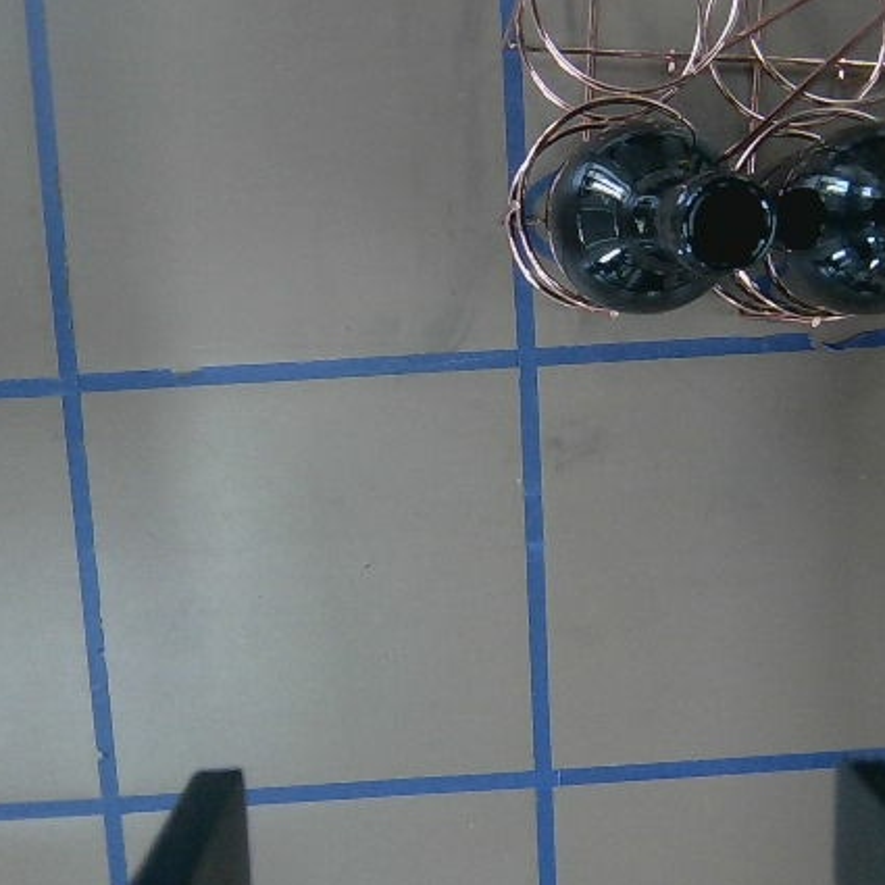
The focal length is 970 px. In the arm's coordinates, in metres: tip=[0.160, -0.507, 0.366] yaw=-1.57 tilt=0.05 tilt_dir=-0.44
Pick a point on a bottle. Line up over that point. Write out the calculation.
Bottle: pixel (650, 225)
Where the gripper would land: (471, 492)
Error right in the picture ≈ 0.053 m
Error up in the picture ≈ 0.111 m
Picture right, in the arm's axes = (cos(yaw), sin(yaw)) = (cos(-1.57), sin(-1.57)) = (0.001, -1.000)
Picture up, in the arm's axes = (-sin(yaw), cos(yaw)) = (1.000, 0.001)
Move = error right × picture right + error up × picture up = 0.053 × (0.001, -1.000) + 0.111 × (1.000, 0.001) = (0.111, -0.053) m
Goal = tip + move = (0.160, -0.507) + (0.111, -0.053) = (0.271, -0.560) m
Length of the move = √(0.111² + (-0.053)²) = 0.123 m
Lined up already (within 0.02 m)? 0.123 ≥ 0.02, so no
